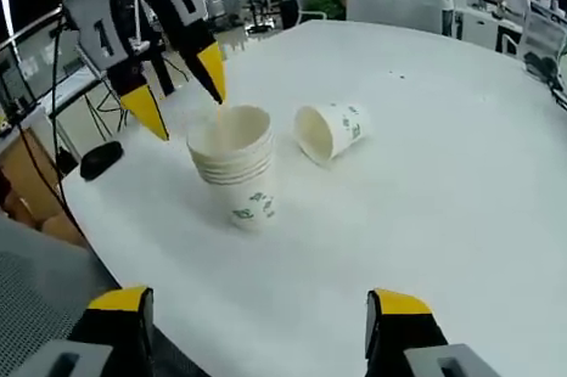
### Width across the single white paper cup, please. In cm, please.
6.7 cm

### Give me the depth of the single white paper cup. In cm, please.
28.8 cm

### I want to know how far the round white worktop is from the camera. In cm, please.
22.5 cm

